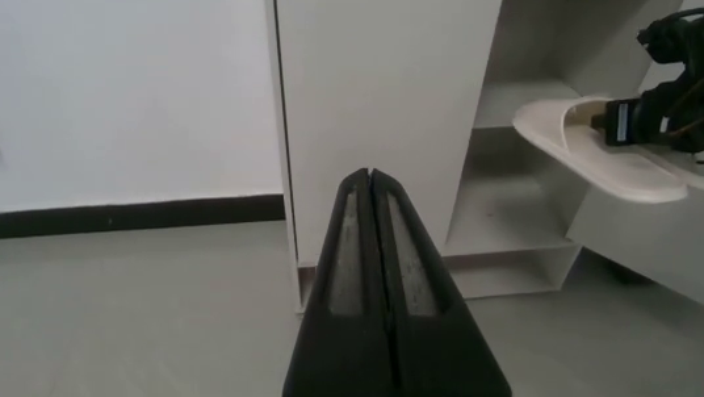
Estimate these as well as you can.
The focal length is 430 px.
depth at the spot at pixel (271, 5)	14.7 in
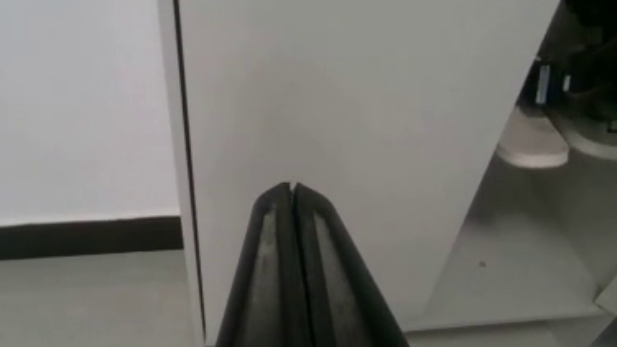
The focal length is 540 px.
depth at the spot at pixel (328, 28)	11.6 in
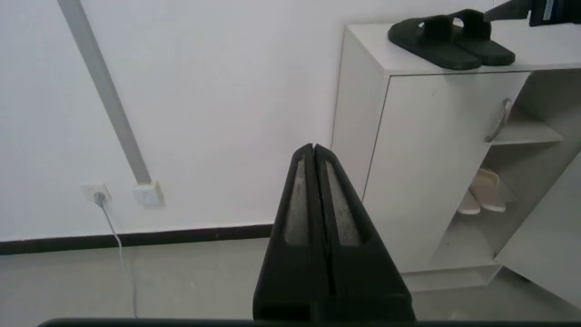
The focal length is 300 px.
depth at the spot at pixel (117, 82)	24.2 in
